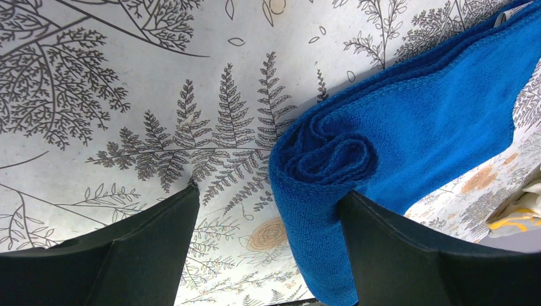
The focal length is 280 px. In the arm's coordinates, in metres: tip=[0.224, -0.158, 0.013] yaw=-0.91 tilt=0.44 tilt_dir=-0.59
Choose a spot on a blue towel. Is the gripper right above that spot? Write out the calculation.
Blue towel: pixel (412, 127)
Where the gripper would land: (266, 191)
Gap right in the image ≈ 0.103 m
Gap up in the image ≈ 0.011 m
Image right, in the arm's axes = (cos(yaw), sin(yaw)) = (cos(-0.91), sin(-0.91)) = (0.614, -0.790)
Image up, in the arm's axes = (-sin(yaw), cos(yaw)) = (0.790, 0.614)
Move = gap right × image right + gap up × image up = 0.103 × (0.614, -0.790) + 0.011 × (0.790, 0.614) = (0.072, -0.075) m
Goal = tip + move = (0.224, -0.158) + (0.072, -0.075) = (0.296, -0.233) m
Distance to move = √(0.072² + (-0.075)²) = 0.104 m
Lined up (within 0.02 m)? 0.104 ≥ 0.02, so no
